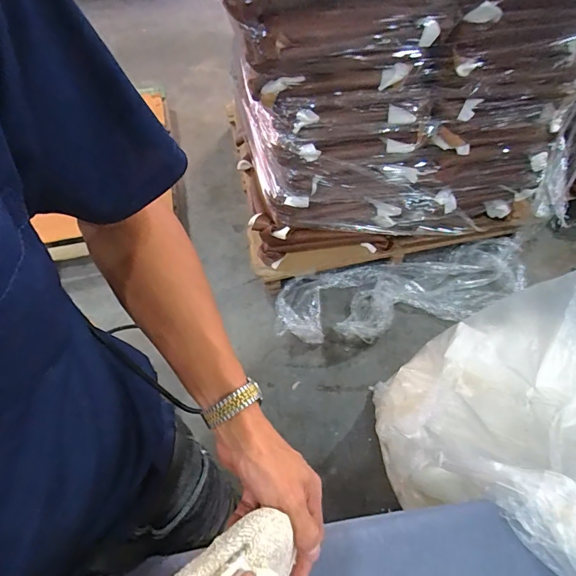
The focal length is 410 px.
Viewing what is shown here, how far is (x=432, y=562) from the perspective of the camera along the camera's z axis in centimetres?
44.4

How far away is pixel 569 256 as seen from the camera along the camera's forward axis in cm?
153.9

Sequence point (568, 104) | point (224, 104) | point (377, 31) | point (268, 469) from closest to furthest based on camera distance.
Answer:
point (268, 469), point (377, 31), point (568, 104), point (224, 104)

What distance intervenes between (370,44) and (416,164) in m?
0.381

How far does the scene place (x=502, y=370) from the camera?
33.77 inches

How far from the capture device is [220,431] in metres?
0.349

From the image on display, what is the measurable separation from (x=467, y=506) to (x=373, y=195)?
976 mm

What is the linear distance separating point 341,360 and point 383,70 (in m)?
0.846

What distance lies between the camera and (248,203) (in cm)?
174.3

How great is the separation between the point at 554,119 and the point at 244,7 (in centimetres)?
91.7

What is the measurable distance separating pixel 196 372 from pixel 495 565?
0.387m

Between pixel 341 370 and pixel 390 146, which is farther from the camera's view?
pixel 341 370

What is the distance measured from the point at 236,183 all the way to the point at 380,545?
5.575 feet

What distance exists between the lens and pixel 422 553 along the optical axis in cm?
45.0

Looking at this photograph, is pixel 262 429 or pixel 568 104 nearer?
pixel 262 429

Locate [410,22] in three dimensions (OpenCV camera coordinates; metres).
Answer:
(0.275, -0.594, 0.915)

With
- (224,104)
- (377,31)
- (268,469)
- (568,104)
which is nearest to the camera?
(268,469)

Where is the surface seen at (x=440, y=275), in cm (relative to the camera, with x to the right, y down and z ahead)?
(56.7, -4.7, 152.4)

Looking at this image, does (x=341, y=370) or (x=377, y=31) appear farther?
(x=341, y=370)

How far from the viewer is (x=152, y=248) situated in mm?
331

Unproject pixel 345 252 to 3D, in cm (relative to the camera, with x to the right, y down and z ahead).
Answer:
(20.6, -12.7, 145.5)

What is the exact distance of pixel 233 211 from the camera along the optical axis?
1770 millimetres

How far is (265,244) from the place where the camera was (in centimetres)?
141.0
